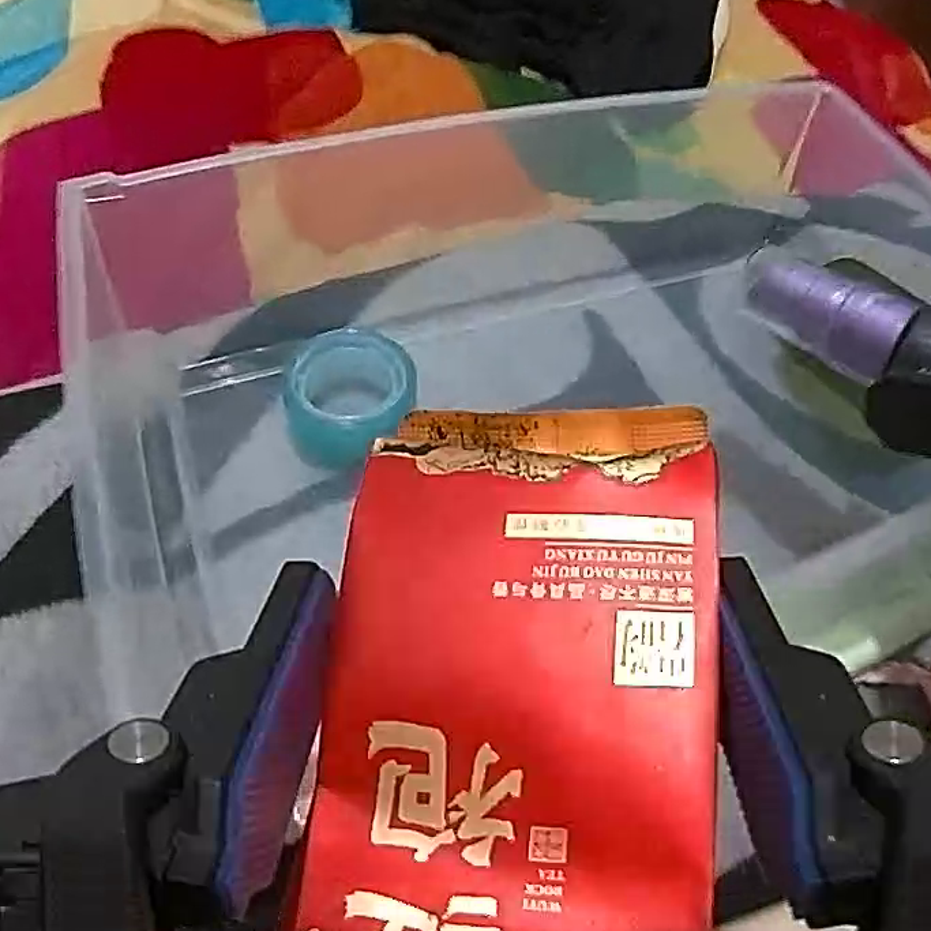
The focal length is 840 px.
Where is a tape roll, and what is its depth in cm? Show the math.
Location: (355, 383)
Endpoints: (294, 442), (394, 342)
Size in the image = √((394 - 294)² + (442 - 342)²) = 141 px
Real size ≈ 4.1 cm
Depth = focal length · real size / size in the image = 840 · 4.1 / 141 = 24.4 cm
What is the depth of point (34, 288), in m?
0.342
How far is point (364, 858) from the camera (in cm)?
8.8
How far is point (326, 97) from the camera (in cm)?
45.5
